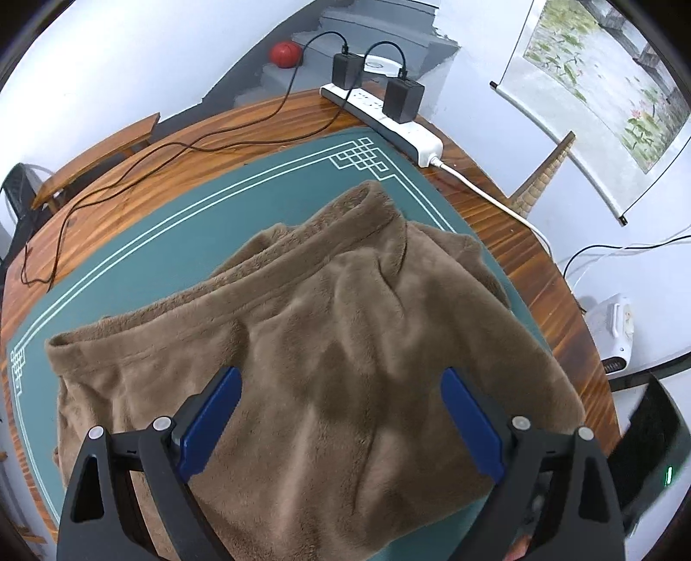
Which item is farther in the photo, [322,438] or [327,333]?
[327,333]

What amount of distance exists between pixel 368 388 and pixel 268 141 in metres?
0.336

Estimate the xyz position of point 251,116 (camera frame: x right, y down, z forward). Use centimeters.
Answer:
(-14.9, -29.6, 35.5)

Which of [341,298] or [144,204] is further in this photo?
[144,204]

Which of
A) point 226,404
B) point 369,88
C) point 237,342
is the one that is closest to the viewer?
point 226,404

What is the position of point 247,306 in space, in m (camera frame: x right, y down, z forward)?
(-0.078, 0.011, 0.213)

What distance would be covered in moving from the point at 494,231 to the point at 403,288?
0.638 ft

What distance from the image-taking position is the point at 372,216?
22.2 cm

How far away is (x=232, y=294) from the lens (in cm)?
20.9

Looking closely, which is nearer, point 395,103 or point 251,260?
point 251,260

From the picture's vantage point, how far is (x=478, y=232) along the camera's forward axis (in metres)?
0.297

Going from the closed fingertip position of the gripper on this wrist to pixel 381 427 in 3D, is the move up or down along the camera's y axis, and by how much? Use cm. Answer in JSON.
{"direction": "down", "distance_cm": 6.0}

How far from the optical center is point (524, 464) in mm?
49

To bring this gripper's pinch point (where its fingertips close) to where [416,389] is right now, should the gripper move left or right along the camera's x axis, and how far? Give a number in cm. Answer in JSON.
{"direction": "right", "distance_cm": 5.5}

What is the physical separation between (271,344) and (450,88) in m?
1.476

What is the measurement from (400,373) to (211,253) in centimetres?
21.6

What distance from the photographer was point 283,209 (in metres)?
0.279

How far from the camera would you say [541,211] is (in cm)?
90.4

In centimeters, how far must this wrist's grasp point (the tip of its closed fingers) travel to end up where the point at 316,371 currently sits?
6.6

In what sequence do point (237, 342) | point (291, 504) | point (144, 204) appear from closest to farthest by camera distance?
point (291, 504) → point (237, 342) → point (144, 204)

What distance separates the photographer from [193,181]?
294mm

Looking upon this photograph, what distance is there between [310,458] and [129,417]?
17.1cm

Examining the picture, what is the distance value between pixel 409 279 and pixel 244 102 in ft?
6.129

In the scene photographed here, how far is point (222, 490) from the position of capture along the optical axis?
145 mm

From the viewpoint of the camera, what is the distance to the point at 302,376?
7.47 inches

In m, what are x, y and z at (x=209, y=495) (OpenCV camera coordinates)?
(-0.102, 0.157, 0.142)

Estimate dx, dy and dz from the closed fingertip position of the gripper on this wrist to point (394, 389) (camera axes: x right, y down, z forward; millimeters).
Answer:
(39, 34, 49)
